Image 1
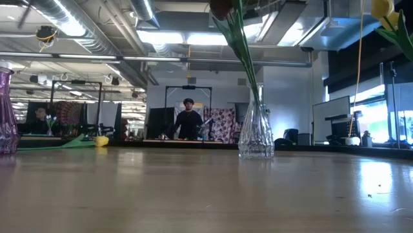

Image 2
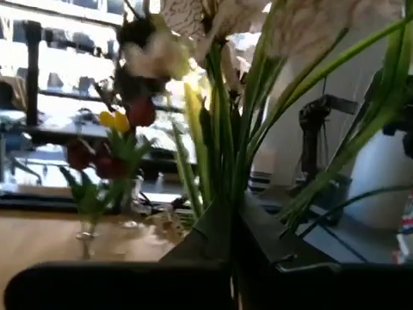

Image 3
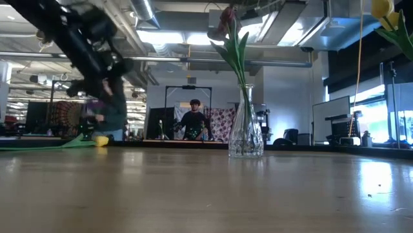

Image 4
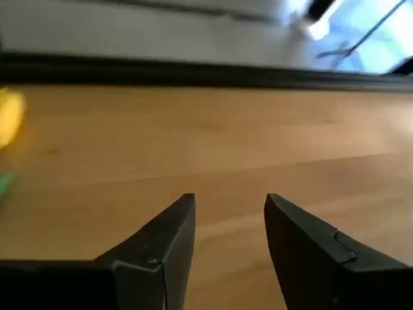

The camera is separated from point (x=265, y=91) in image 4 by 33.9 centimeters.
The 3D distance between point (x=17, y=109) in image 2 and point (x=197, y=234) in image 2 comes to 335.4 centimeters.
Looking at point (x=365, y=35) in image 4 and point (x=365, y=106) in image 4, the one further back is point (x=365, y=35) in image 4.
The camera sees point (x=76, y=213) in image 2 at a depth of 80.1 centimeters.
